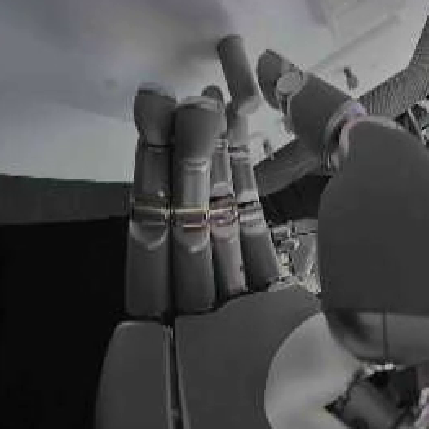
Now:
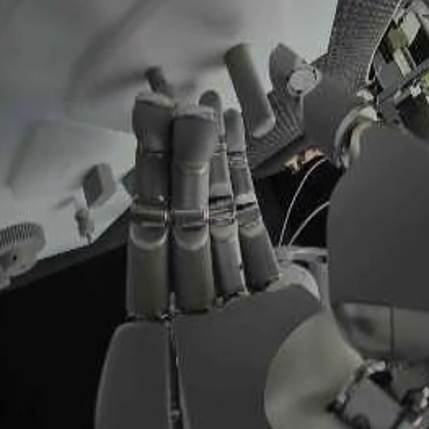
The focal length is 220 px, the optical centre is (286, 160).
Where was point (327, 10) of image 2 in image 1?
[413, 44]
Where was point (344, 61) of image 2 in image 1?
[417, 72]
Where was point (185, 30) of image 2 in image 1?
[363, 52]
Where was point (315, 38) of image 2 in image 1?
[404, 58]
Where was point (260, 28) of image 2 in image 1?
[385, 53]
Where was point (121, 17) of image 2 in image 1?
[349, 43]
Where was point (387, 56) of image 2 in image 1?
out of view
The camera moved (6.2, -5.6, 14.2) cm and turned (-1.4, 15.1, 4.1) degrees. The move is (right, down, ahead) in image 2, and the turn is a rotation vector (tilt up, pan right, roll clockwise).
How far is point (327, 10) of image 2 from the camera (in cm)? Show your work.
Same point in image 1: (413, 44)
Lens distortion: too large to triangulate
Depth by eye ≈ 15.3 cm
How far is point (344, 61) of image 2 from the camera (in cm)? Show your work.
Same point in image 1: (417, 72)
Lens distortion: too large to triangulate
Depth by eye ≈ 30.3 cm
